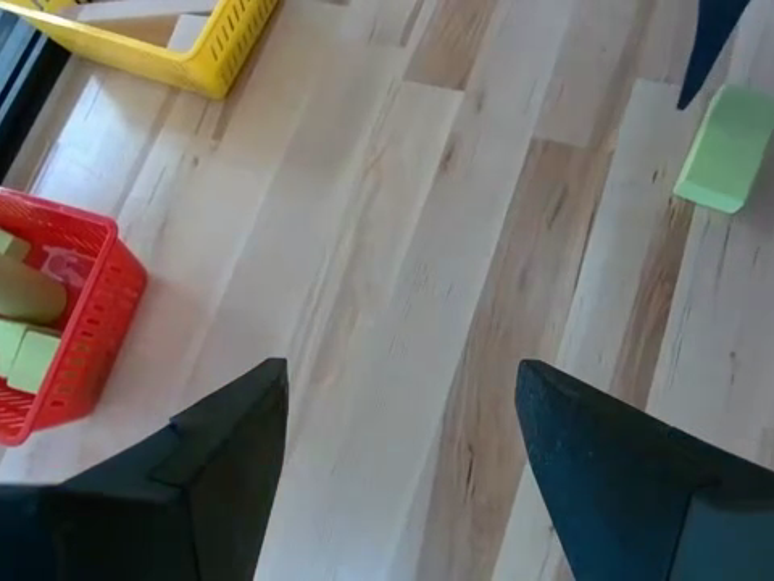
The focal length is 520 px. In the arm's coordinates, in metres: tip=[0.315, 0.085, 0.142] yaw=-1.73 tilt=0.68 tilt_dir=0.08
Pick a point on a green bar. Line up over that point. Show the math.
Green bar: at (731, 149)
Spot straight below the gripper: (447, 429)
Gap right in the picture ≈ 0.145 m
Gap up in the picture ≈ 0.131 m
Picture right, in the arm's axes = (cos(yaw), sin(yaw)) = (cos(-1.73), sin(-1.73)) = (-0.159, -0.987)
Picture up, in the arm's axes = (-sin(yaw), cos(yaw)) = (0.987, -0.159)
Move = gap right × picture right + gap up × picture up = 0.145 × (-0.159, -0.987) + 0.131 × (0.987, -0.159) = (0.106, -0.164) m
Goal = tip + move = (0.315, 0.085) + (0.106, -0.164) = (0.421, -0.079) m
Length of the move = √(0.106² + (-0.164)²) = 0.195 m
Lined up already (within 0.02 m)? 0.195 ≥ 0.02, so no
